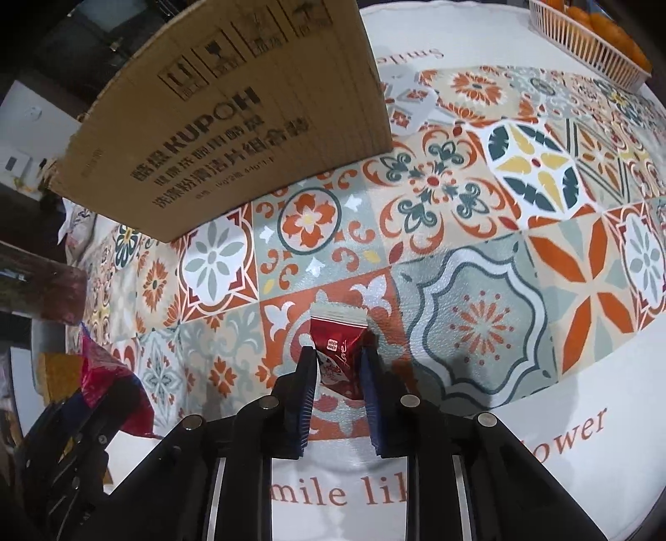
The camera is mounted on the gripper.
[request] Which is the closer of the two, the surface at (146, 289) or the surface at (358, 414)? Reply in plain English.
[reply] It's the surface at (358, 414).
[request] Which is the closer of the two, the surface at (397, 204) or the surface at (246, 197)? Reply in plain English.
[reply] It's the surface at (397, 204).
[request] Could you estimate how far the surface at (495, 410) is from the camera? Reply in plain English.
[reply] Roughly 0.12 m from the viewpoint.
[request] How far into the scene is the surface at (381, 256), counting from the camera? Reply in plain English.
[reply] It's roughly 0.16 m from the lens.
